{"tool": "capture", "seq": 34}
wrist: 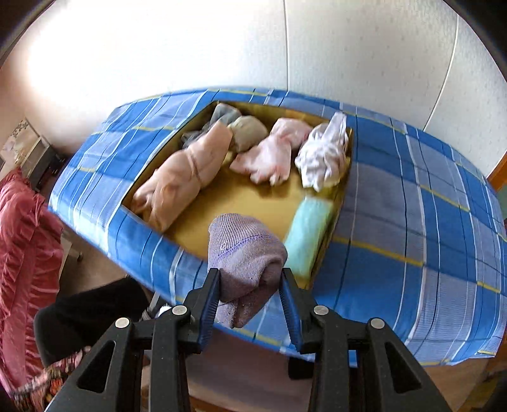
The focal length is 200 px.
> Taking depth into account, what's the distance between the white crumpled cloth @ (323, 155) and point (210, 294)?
0.199 metres.
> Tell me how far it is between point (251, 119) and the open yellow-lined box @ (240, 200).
0.146 metres.
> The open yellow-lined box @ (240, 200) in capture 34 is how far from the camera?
0.277 metres.
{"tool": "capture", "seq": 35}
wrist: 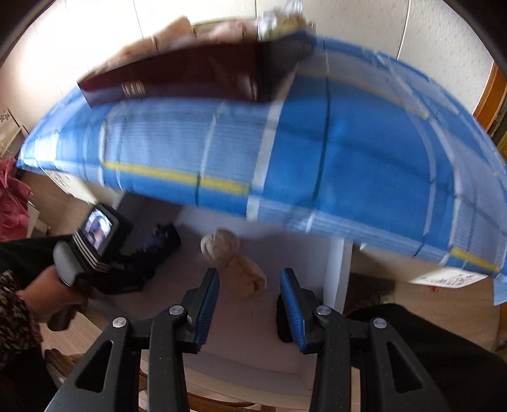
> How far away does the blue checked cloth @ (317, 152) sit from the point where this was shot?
0.132 metres.
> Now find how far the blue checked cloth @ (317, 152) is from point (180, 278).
0.324 metres.
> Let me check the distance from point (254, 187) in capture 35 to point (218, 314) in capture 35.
0.274 metres.
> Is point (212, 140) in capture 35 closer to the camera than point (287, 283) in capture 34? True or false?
False.
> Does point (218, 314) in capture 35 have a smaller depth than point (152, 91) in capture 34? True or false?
True.
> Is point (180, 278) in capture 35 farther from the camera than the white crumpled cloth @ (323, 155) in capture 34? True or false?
True.
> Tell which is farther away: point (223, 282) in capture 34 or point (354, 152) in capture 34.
Point (354, 152) in capture 34.
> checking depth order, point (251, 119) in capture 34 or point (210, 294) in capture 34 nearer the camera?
Point (210, 294) in capture 34.
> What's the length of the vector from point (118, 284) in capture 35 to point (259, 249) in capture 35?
0.274 metres.
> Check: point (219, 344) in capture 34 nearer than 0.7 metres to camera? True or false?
True.
